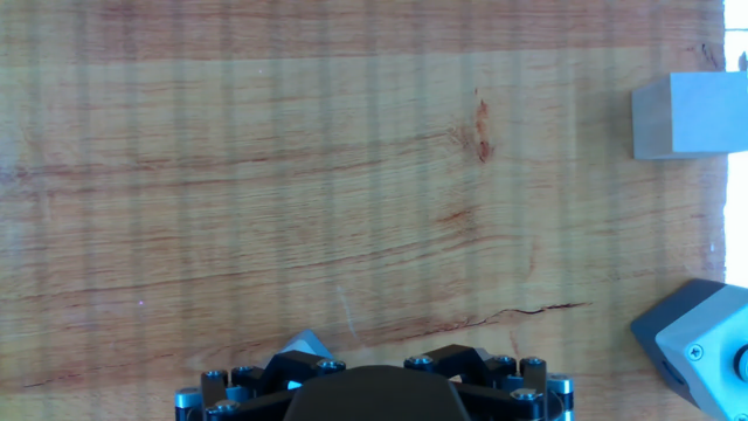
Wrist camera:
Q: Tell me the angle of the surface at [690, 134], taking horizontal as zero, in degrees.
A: ~1°
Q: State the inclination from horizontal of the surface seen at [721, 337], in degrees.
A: ~8°
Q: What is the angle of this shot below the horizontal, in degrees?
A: ~90°
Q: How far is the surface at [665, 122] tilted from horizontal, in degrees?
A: ~90°
